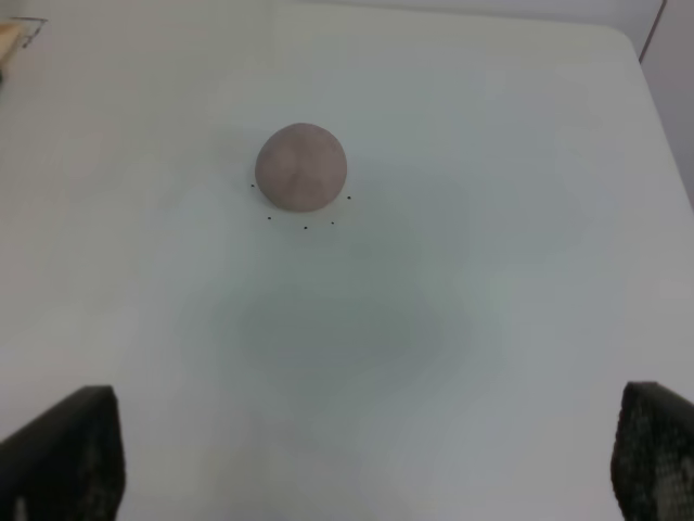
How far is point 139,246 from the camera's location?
45.8 cm

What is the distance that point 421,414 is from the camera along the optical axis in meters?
0.386

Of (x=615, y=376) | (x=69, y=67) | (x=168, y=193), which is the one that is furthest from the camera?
(x=69, y=67)

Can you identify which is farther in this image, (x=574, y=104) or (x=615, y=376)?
(x=574, y=104)

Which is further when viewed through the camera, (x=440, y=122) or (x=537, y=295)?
(x=440, y=122)

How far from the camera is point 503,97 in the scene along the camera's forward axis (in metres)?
0.585

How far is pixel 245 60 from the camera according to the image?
1.984ft

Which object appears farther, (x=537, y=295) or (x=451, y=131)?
(x=451, y=131)

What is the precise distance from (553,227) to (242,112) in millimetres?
269

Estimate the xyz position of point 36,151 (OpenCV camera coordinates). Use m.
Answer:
(-0.241, -0.085, 0.514)

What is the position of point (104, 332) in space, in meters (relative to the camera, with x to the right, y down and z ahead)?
(-0.152, 0.044, 0.412)

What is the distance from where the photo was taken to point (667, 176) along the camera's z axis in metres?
0.528

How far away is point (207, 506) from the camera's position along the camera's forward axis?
1.141ft

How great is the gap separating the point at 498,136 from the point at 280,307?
0.810ft

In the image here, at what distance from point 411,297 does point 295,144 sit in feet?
0.442

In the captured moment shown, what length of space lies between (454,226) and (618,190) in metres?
0.137

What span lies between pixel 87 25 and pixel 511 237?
441mm

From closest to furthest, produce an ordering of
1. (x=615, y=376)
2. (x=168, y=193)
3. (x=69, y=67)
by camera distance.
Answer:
1. (x=615, y=376)
2. (x=168, y=193)
3. (x=69, y=67)

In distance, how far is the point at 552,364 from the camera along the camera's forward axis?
0.412 meters

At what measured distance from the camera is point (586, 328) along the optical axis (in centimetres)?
43.0

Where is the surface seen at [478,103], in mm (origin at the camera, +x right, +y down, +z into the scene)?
(113, -137, 578)

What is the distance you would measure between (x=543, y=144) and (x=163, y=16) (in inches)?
14.92

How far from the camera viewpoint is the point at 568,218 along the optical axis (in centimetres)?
49.2
